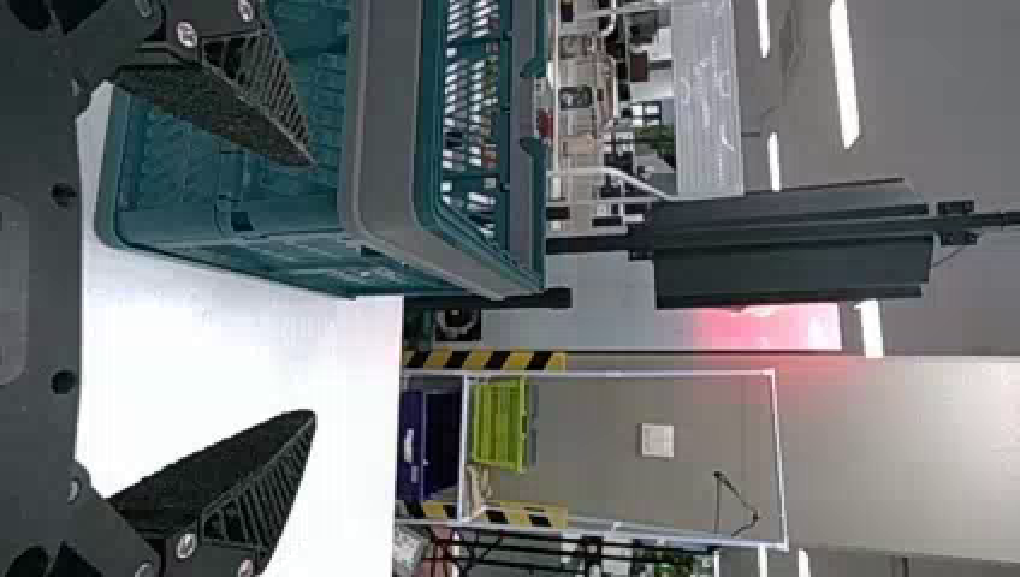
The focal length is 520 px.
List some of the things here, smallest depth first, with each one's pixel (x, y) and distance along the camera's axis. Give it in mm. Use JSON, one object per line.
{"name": "teal plastic crate", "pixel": [172, 188], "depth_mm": 352}
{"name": "purple plastic crate", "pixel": [429, 421], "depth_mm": 1942}
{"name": "lime green plastic crate", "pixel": [503, 417], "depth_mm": 1951}

